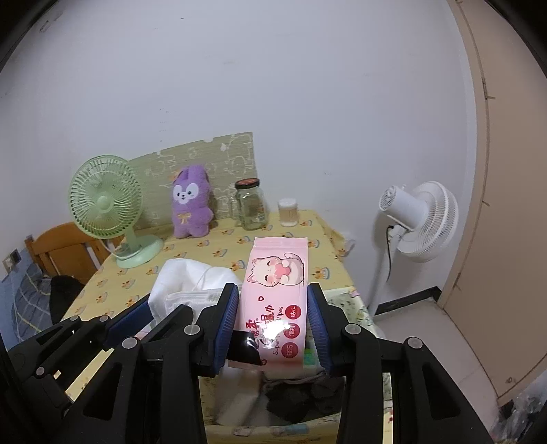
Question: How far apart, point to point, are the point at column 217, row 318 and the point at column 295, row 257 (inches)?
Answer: Straight line: 2.6 inches.

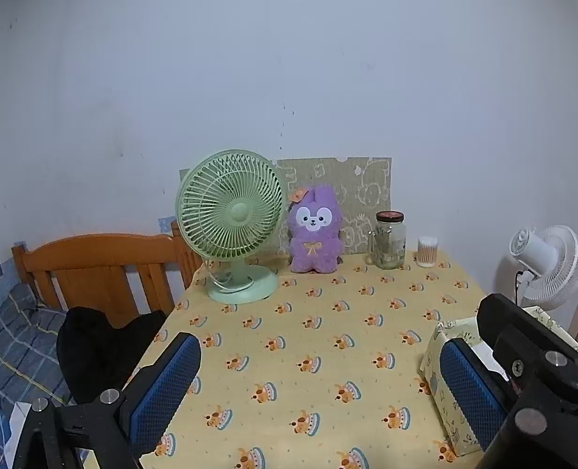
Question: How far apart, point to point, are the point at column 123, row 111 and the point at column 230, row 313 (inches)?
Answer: Straight line: 26.5 inches.

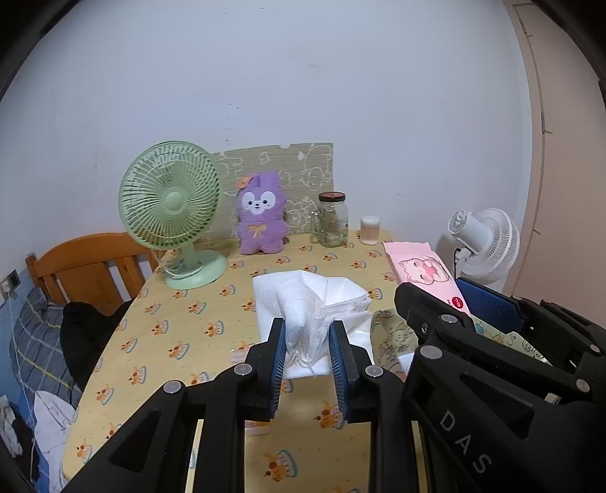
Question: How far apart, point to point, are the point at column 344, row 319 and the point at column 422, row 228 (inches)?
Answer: Straight line: 31.1 inches.

